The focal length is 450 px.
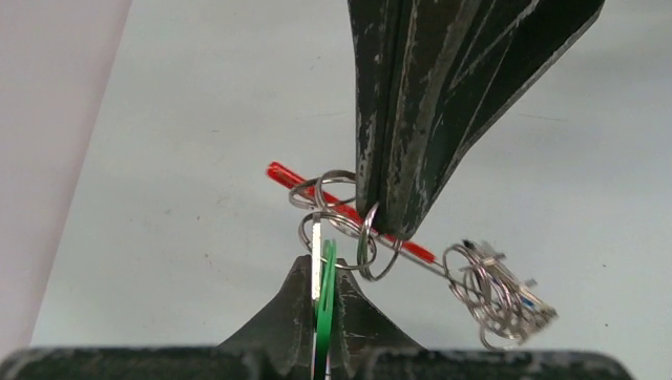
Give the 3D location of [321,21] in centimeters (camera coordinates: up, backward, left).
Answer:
(18.5, -50.4, 1.6)

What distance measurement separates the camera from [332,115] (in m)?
0.469

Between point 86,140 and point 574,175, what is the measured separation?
2.047 ft

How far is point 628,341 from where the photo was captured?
31.5 centimetres

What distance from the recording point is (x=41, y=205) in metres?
0.605

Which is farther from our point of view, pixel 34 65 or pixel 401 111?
pixel 34 65

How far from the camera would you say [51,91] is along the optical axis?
599 mm

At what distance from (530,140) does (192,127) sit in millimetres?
384

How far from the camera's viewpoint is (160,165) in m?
0.568

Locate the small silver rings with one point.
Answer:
[343,220]

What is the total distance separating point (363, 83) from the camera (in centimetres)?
9.9

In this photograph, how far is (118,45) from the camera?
26.25 inches

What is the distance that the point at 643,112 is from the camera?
1.135 ft

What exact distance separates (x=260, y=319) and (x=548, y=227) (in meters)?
0.322

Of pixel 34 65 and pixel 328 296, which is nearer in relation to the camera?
pixel 328 296

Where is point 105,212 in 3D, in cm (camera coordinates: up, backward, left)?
(-3.0, -59.5, 30.8)

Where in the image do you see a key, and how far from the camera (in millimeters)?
(328, 291), 106 millimeters

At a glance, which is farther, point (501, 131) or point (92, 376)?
point (501, 131)

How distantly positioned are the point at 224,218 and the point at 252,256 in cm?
6.0
